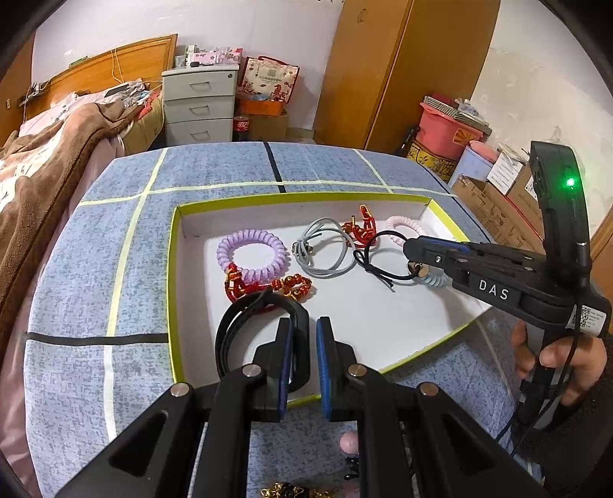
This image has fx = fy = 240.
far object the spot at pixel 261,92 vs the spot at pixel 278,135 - The spot at pixel 278,135
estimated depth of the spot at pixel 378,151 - 1.023 m
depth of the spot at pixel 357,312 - 0.166 m
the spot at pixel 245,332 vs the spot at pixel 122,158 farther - The spot at pixel 122,158
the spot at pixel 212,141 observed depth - 1.111 m
